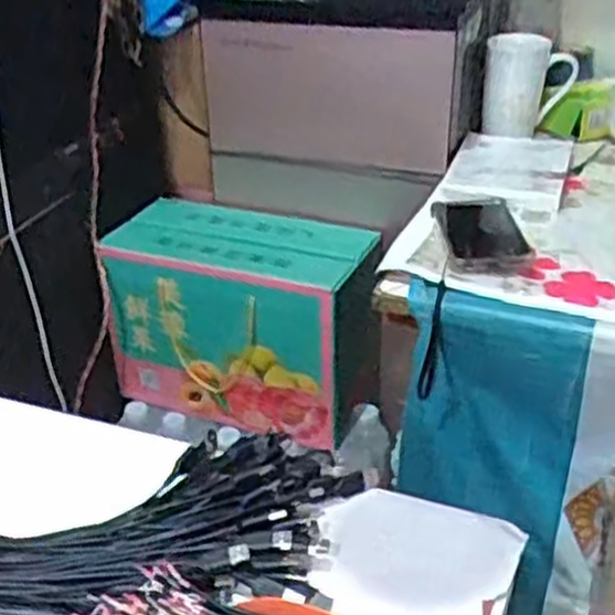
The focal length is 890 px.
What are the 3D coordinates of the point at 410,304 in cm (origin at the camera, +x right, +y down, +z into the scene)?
(9.5, -0.2, 83.9)

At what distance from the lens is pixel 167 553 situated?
558 mm

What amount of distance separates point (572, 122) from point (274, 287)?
479 mm

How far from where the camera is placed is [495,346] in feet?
2.715

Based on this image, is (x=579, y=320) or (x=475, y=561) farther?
(x=579, y=320)

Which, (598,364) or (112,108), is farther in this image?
(112,108)

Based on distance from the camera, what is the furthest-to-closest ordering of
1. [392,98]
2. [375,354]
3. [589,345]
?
[375,354] > [392,98] > [589,345]

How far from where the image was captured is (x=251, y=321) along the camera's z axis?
1055mm

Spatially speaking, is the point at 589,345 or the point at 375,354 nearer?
the point at 589,345

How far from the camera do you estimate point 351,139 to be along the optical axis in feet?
3.578

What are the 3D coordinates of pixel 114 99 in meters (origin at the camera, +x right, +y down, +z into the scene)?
(-0.240, -0.256, 1.116)

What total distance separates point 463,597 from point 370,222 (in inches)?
27.41

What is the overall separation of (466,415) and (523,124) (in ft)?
1.546

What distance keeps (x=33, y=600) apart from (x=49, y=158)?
0.621 meters

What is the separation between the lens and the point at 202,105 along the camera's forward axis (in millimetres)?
1138

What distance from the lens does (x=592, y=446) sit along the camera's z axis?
854 mm

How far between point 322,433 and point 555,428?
0.347 meters

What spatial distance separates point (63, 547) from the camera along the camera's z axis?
56.5cm

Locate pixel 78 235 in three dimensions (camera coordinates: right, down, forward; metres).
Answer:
(-0.276, -0.086, 1.072)

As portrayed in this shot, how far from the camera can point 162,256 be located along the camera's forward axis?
105.7cm

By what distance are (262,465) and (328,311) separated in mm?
420

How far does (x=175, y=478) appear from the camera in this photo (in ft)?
2.059

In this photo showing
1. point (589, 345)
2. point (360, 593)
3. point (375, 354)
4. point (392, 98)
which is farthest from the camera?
point (375, 354)
